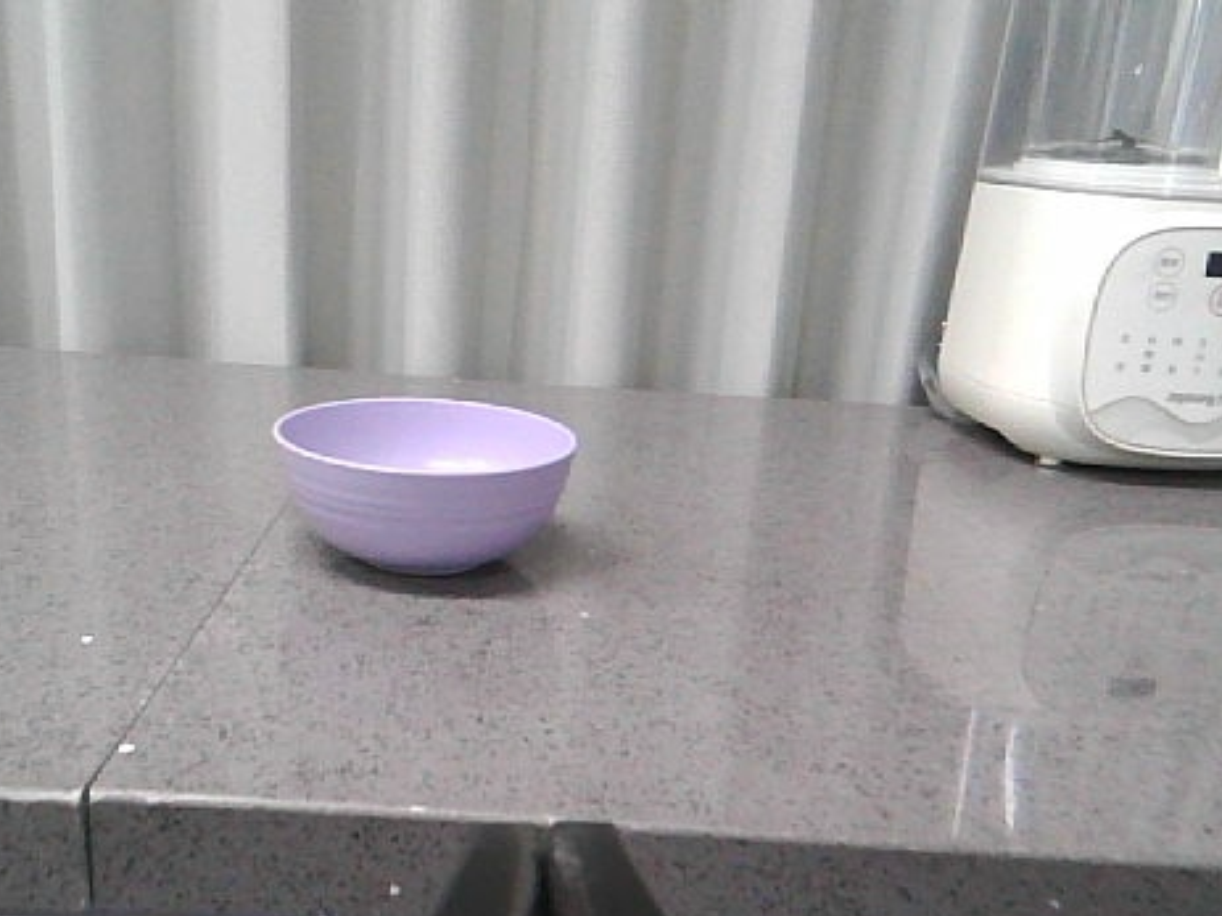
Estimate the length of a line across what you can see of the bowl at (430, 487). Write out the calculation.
True size ≈ 11.5 cm
Edges: (291, 487), (563, 487)
Size in pixels = 563 - 291 = 272 px
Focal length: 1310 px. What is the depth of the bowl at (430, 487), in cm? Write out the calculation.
Distance from the camera = focal length · true size / size in pixels = 1310 · 11.5 / 272 = 55.4 cm
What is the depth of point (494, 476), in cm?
53.2
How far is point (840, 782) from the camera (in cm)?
42.5
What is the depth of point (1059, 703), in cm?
49.6
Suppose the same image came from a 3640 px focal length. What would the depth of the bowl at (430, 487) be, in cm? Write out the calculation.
Distance from the camera = focal length · true size / size in pixels = 3640 · 11.5 / 272 = 153.9 cm
